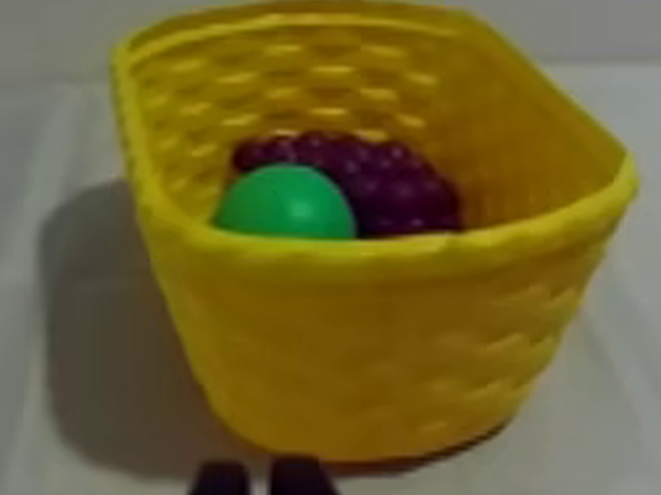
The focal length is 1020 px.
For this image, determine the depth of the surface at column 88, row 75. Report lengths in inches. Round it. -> 28
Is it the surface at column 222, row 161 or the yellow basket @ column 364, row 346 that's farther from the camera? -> surface at column 222, row 161
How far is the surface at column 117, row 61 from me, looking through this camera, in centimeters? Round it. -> 45
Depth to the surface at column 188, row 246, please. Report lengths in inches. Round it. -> 13
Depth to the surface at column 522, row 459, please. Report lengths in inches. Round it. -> 16
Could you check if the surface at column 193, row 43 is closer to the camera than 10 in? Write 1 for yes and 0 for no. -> 0
